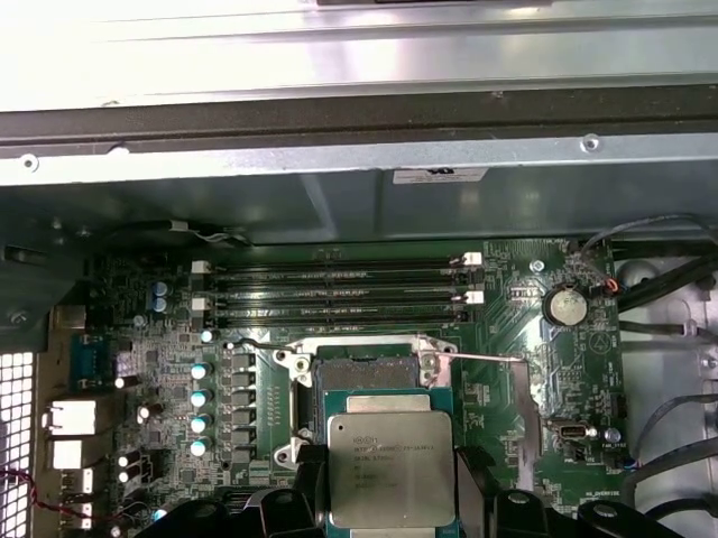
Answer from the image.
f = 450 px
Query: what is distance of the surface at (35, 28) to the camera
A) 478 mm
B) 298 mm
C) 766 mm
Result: B
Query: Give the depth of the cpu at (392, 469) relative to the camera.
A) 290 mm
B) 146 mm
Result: B
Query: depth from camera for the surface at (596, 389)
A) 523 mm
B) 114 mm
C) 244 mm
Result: C
